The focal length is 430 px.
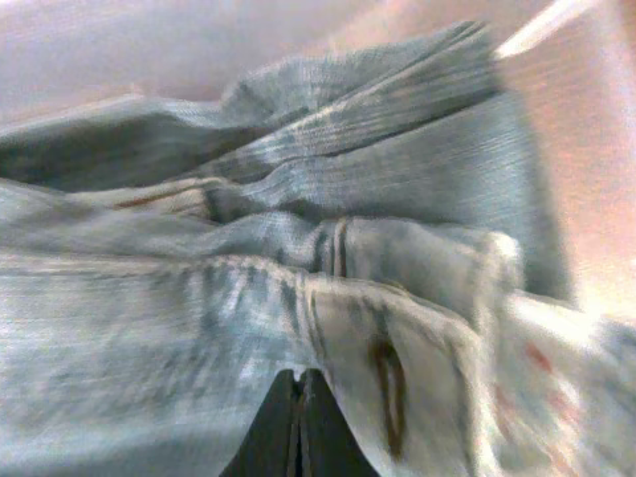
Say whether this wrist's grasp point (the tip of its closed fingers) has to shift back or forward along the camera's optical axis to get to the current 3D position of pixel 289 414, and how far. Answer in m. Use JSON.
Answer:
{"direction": "back", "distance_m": 0.023}

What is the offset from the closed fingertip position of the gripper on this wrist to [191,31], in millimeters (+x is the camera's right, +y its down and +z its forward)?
(-61, -139, 121)

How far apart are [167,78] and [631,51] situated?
0.250m

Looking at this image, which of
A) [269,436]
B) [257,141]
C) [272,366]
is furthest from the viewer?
[257,141]

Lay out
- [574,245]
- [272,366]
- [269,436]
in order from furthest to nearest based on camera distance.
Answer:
1. [574,245]
2. [272,366]
3. [269,436]

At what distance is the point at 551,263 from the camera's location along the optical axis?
8.78 inches

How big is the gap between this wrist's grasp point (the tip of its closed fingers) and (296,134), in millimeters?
139

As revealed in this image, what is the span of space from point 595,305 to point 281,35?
0.217m

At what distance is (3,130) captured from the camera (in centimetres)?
20.2

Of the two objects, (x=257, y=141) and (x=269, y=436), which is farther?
(x=257, y=141)

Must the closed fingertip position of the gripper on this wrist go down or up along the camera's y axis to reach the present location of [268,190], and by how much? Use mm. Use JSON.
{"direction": "up", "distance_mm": 56}

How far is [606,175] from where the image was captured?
0.234 meters

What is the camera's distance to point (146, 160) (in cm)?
20.1

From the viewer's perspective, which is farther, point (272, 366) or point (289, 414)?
point (272, 366)

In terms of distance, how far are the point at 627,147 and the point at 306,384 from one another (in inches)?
9.50

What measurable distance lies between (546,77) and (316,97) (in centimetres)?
12.7

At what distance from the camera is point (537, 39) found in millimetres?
234

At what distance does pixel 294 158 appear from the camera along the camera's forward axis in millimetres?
204

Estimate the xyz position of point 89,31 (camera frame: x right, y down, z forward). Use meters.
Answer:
(-0.115, -0.104, 0.211)

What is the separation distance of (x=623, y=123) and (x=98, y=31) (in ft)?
0.920

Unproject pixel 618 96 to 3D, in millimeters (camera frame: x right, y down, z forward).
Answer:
(163, -78, 237)

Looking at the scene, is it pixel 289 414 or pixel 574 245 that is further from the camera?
pixel 574 245

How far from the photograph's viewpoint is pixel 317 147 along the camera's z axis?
206 mm

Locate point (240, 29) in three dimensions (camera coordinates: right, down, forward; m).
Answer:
(-0.040, -0.107, 0.218)

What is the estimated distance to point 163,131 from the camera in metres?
0.203

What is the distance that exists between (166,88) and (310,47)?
0.250 ft

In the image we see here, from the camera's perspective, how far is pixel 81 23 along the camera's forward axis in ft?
0.692
